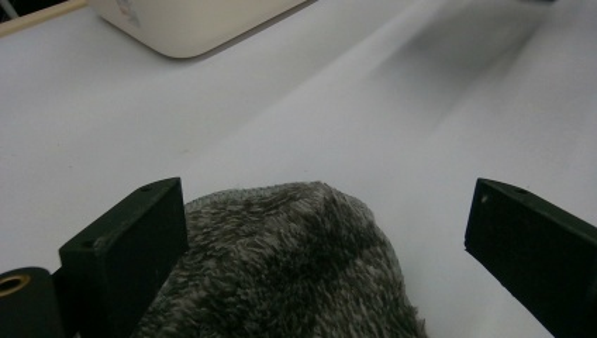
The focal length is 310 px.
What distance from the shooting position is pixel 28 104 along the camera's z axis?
0.767 ft

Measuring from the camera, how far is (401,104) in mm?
233

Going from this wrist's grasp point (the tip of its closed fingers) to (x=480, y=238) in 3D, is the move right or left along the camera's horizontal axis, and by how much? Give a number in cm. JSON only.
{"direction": "right", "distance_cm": 4.5}

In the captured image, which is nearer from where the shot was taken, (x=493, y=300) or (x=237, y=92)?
(x=493, y=300)

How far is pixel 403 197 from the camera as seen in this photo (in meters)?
0.180

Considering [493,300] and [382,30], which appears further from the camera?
[382,30]

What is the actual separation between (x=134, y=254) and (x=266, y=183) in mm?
122

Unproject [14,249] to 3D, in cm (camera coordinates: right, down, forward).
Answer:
(-15.0, 4.3, 16.1)

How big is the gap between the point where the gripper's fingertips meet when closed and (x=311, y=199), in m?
0.015

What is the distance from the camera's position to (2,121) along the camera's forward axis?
0.222 metres

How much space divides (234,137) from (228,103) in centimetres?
3.7

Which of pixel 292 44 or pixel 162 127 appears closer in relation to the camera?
pixel 162 127

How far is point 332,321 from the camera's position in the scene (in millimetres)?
121

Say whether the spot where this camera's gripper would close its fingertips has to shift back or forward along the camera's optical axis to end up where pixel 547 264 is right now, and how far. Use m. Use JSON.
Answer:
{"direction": "back", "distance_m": 0.042}

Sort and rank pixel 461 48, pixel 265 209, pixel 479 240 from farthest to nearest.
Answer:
pixel 461 48
pixel 265 209
pixel 479 240

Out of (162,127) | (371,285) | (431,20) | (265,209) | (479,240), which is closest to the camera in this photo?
(479,240)

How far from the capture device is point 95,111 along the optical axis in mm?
228

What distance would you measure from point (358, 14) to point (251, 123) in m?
0.189

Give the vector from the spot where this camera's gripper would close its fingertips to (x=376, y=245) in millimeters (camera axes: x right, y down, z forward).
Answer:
(24, 26, 19)

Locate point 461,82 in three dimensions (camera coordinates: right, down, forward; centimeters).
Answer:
(13.3, -7.1, 24.9)

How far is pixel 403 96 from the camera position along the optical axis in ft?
0.781

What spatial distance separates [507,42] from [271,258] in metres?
0.310

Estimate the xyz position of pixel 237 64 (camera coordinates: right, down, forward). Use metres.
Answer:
(-0.054, -0.091, 0.265)

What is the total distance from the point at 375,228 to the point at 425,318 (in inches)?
1.93

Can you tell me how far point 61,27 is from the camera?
30.7 cm

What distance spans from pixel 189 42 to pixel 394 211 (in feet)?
0.681

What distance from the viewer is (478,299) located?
0.145 metres
